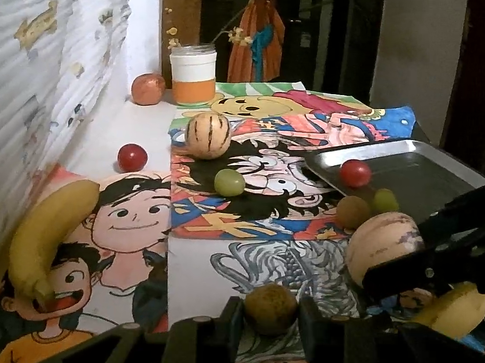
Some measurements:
[request] What's the minimum gripper opening that fits around the small brown round fruit at x=271, y=303 (inches)?
[reply] In reality, the small brown round fruit at x=271, y=303 is 0.9 inches wide.
[request] How far from the reddish round fruit at x=148, y=89 is the small brown round fruit at x=271, y=303 (inches)?
[reply] In the real scene, the small brown round fruit at x=271, y=303 and the reddish round fruit at x=148, y=89 are separated by 20.0 inches, point to point.
[request] Find the depth of the yellow fruit at x=457, y=311. [inches]
[reply] The yellow fruit at x=457, y=311 lies at roughly 5.8 inches from the camera.
